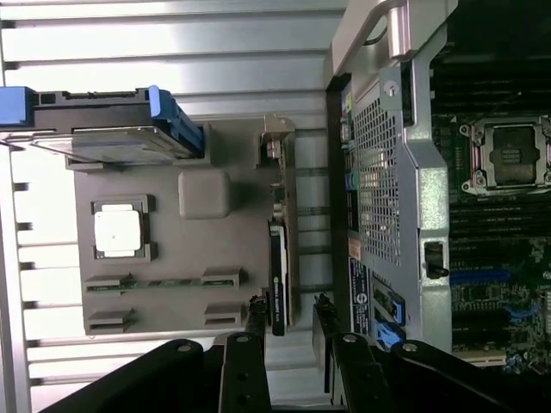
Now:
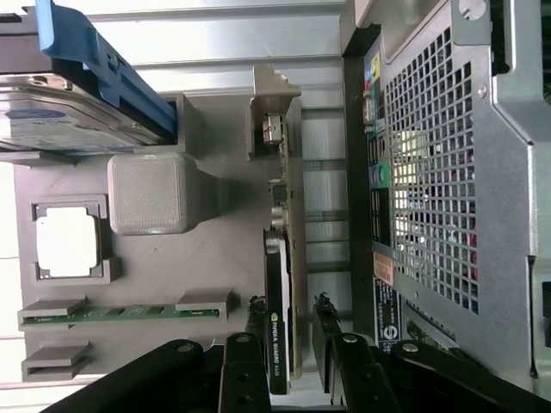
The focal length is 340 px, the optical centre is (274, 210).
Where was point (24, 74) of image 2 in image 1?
[136, 126]
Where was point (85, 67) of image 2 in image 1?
[169, 121]
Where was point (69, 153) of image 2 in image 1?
[120, 164]
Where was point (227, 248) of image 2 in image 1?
[238, 235]
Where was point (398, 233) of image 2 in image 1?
[363, 222]
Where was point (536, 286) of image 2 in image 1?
[421, 245]
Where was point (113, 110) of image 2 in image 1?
[173, 141]
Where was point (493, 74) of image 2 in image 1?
[404, 126]
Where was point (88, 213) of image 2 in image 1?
[133, 209]
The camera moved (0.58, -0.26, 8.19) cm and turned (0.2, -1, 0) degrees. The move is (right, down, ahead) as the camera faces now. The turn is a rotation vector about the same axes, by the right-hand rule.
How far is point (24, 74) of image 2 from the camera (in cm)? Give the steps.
In image 1: (136, 126)
Lens distortion: small
Without the rotation = (136, 126) rotated by (-0.2, 1, 0) degrees = (143, 128)
Disparity in x = 143 - 24 = 119 px
Pixels from centre = 143 - 274 = -131 px
Depth = (focal length · move right - pixels from centre · move ahead) / disparity = (340 · 0.58 - (-131) · 8.19) / 119 = (197.2 - (-1072.89)) / 119 = 1270.09 / 119 = 10.7 cm
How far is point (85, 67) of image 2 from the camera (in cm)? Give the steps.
In image 1: (169, 121)
Lens distortion: small
Without the rotation = (169, 121) rotated by (-0.2, 1, 0) degrees = (176, 123)
Disparity in x = 176 - 85 = 91 px
Pixels from centre = 176 - 274 = -98 px
Depth = (focal length · move right - pixels from centre · move ahead) / disparity = (340 · 0.58 - (-98) · 8.19) / 91 = (197.2 - (-802.62)) / 91 = 999.82 / 91 = 11.0 cm
